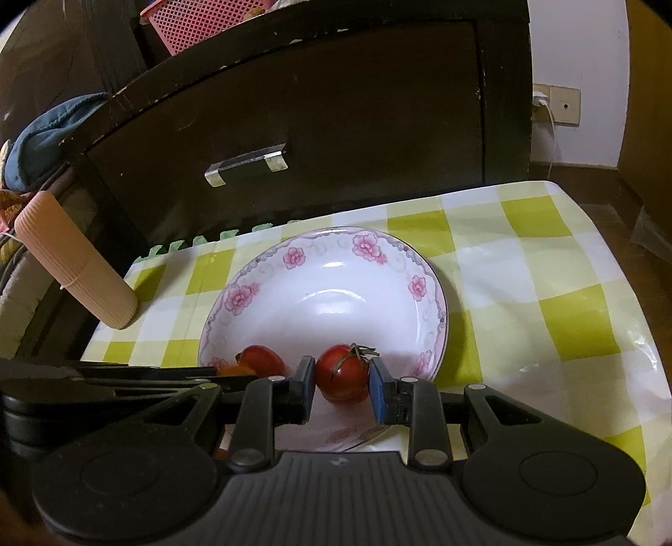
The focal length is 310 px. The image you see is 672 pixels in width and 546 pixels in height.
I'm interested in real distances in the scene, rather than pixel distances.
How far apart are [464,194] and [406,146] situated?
0.074 m

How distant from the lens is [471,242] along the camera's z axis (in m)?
0.243

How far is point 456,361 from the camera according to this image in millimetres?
197

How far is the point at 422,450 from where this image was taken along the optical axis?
0.060 metres

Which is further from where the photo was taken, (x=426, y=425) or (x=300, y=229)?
(x=300, y=229)

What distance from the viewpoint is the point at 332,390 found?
13.6 centimetres

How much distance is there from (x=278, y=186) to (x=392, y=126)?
133mm

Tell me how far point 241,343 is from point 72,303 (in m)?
0.307

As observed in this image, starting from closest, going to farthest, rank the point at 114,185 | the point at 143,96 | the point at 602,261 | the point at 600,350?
the point at 600,350 → the point at 602,261 → the point at 143,96 → the point at 114,185

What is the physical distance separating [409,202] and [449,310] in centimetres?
12.7

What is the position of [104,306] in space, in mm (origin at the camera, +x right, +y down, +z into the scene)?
(-264, 16, 282)

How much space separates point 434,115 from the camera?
0.749 feet

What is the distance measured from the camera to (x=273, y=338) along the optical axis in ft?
0.800

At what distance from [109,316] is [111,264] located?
13.9 centimetres

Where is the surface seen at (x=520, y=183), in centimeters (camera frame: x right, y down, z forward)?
(18.0, -10.7, 25.9)

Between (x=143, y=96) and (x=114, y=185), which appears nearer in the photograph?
(x=143, y=96)

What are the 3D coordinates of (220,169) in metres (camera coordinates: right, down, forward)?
(-0.117, -0.121, 0.279)

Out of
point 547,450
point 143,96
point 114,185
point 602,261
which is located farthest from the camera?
point 114,185

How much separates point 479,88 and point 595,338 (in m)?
0.214

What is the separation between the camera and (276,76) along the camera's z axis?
0.709 ft

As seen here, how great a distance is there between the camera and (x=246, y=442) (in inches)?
2.41

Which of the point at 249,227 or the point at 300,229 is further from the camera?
the point at 249,227

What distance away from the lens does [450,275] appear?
0.772ft
